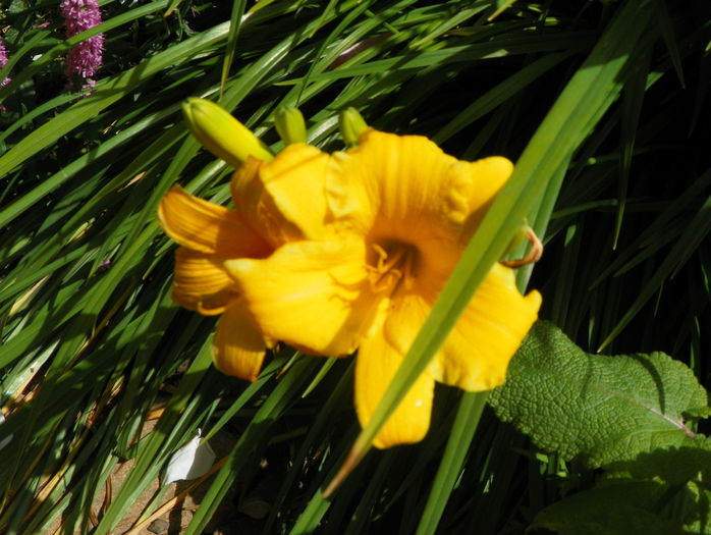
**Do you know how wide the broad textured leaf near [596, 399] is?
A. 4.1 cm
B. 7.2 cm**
A.

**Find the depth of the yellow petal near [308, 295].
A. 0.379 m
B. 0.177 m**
A.

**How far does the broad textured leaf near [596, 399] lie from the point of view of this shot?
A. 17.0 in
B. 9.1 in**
A.

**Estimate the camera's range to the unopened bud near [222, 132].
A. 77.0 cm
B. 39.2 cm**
B.

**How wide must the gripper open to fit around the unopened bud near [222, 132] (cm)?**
1.4 cm.

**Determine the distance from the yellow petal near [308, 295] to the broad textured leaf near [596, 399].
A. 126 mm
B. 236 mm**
A.

